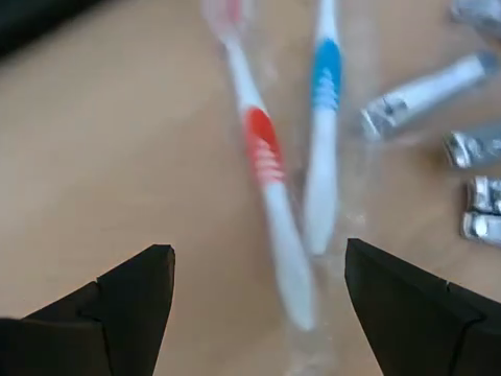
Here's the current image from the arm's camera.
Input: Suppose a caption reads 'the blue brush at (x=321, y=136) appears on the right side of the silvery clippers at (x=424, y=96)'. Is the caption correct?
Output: no
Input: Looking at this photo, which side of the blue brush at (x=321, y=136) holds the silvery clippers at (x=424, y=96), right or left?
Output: right
